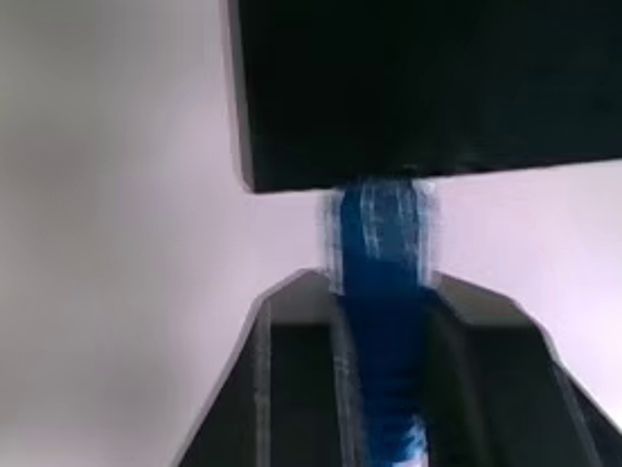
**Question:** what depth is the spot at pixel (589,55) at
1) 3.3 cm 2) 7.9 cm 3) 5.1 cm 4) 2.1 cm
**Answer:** 2

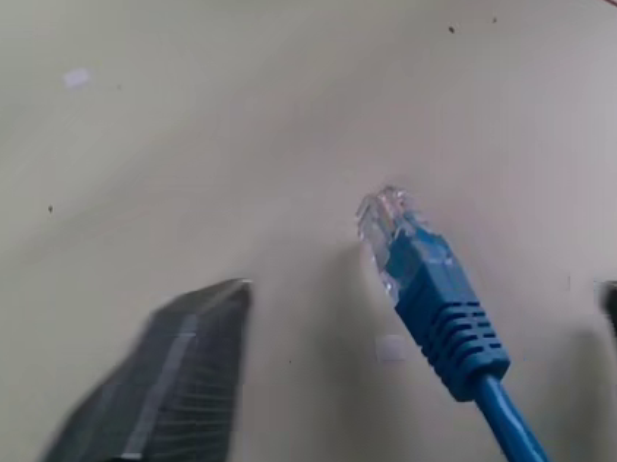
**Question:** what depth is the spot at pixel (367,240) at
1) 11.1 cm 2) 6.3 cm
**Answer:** 1

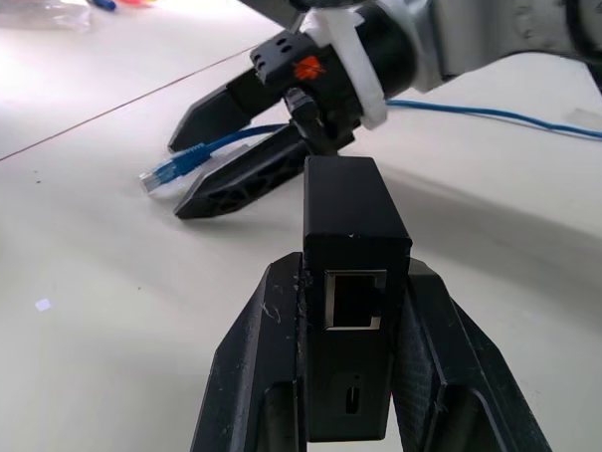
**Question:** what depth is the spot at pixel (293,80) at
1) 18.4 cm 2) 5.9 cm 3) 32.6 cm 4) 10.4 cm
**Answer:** 1

